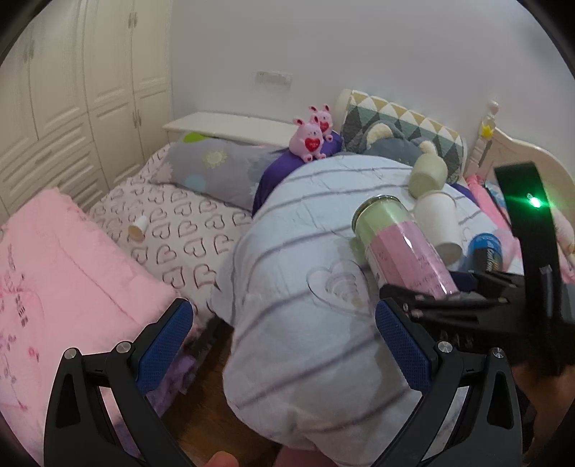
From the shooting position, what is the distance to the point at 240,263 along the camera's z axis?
0.889 feet

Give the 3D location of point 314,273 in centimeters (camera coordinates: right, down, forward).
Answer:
(3.1, 3.6, 21.5)

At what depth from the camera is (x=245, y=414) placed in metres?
0.186

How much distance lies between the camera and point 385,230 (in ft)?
0.635

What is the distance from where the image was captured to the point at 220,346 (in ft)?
2.485

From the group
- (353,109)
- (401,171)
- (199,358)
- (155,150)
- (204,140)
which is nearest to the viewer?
(401,171)

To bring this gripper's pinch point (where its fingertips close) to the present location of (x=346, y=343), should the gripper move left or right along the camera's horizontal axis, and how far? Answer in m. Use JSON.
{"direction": "right", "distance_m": 0.054}

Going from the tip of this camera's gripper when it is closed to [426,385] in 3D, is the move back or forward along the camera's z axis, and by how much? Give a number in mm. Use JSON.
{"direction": "back", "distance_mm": 78}

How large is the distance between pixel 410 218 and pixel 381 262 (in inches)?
2.33

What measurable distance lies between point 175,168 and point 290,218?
953mm

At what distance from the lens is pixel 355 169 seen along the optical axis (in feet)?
1.302

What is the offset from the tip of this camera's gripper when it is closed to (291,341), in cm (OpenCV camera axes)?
(0.7, 5.3, 4.0)

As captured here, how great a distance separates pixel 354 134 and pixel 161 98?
151.8 cm

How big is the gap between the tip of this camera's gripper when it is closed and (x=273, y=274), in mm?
84

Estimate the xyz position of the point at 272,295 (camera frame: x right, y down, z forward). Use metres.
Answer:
(-0.010, 0.055, 0.200)

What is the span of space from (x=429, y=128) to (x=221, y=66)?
4.487ft

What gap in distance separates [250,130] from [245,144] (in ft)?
0.444

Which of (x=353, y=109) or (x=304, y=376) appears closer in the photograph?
(x=304, y=376)

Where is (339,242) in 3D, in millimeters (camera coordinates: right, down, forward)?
(65, 7, 249)

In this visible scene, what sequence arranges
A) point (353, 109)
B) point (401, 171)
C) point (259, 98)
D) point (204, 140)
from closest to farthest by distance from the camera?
point (401, 171) → point (353, 109) → point (204, 140) → point (259, 98)

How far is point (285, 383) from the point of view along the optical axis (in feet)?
0.511

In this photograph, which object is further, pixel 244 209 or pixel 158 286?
pixel 244 209

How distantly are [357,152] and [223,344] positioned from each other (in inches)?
40.30

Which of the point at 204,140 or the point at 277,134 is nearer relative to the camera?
the point at 204,140

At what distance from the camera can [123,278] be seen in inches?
16.21

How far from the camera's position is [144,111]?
126.0 cm

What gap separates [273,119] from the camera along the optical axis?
1.313 m
